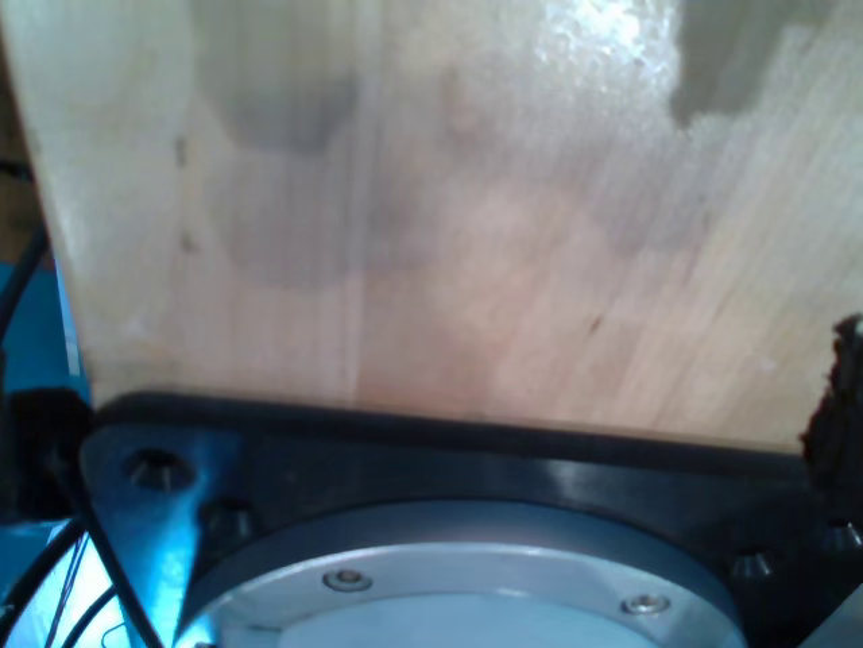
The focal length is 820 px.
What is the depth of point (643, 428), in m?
0.14
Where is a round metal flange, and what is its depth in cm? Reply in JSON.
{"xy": [424, 574], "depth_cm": 14.1}
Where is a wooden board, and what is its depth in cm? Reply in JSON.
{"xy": [546, 212], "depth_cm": 10.6}
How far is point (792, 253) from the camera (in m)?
0.11
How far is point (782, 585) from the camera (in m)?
0.16
